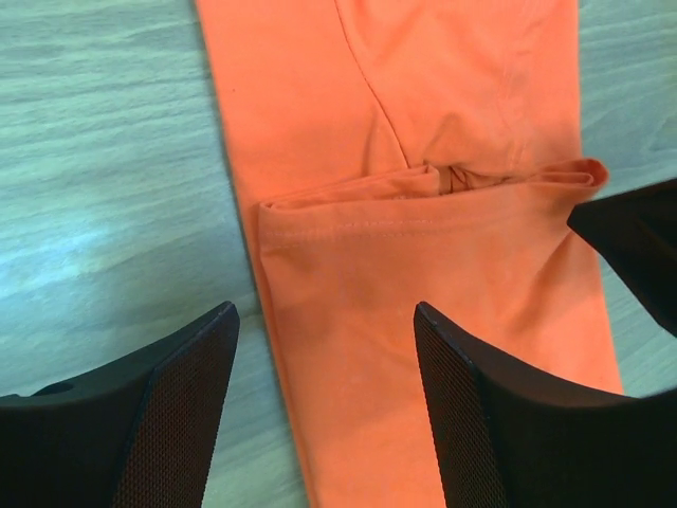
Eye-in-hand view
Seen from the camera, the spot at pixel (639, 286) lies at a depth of 17cm.
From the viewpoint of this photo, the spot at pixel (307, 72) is 19cm away.
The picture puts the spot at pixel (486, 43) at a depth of 23cm.
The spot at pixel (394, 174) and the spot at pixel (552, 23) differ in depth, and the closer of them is the spot at pixel (394, 174).
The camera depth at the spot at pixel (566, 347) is 25cm.
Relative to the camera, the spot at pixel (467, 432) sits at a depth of 9cm.
